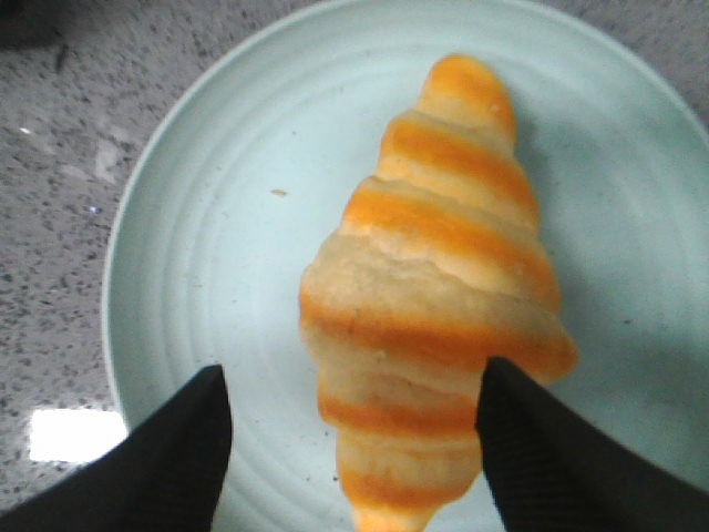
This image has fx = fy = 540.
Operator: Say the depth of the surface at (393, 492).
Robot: 138 millimetres.
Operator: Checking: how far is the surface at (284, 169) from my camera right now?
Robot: 194 millimetres.
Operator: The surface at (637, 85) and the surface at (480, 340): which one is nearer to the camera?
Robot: The surface at (480, 340).
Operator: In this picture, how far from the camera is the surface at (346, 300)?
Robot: 146 millimetres.
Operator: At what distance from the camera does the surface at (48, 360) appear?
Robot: 191 millimetres.
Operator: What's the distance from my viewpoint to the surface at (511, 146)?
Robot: 175 millimetres.
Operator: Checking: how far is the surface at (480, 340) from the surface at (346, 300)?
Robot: 37 millimetres.
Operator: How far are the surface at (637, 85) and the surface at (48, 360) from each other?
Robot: 222 millimetres.
